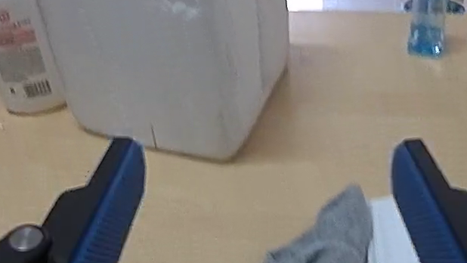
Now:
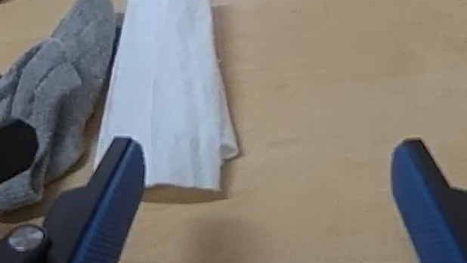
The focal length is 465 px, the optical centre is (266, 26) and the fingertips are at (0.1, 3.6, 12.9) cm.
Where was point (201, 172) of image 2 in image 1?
out of view
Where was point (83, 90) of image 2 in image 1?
out of view
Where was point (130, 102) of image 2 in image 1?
out of view
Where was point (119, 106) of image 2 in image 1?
out of view
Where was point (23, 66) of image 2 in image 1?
[315, 260]
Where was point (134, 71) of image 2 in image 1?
out of view
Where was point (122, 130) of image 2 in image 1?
out of view
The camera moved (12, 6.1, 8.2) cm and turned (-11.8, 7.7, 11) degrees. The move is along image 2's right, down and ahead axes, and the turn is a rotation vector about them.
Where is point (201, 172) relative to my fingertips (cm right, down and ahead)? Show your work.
In image 1: out of view, so can't triangulate
Estimated depth ~ 15.3 cm
Right of the camera ~ -2.2 cm
Down from the camera ~ 5.0 cm
Offset = (right, down, depth) - fingertips = (-2.2, 5.0, 15.3) - (0.1, 3.6, 12.9) = (-2.3, 1.4, 2.4) cm
Is that point where the fingertips would close? no
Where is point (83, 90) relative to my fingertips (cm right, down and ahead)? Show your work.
In image 1: out of view, so can't triangulate
Estimated depth ~ 18.0 cm
Right of the camera ~ -7.6 cm
Down from the camera ~ 2.6 cm
Offset = (right, down, depth) - fingertips = (-7.6, 2.6, 18.0) - (0.1, 3.6, 12.9) = (-7.7, -1.0, 5.1) cm
Is that point where the fingertips would close? no
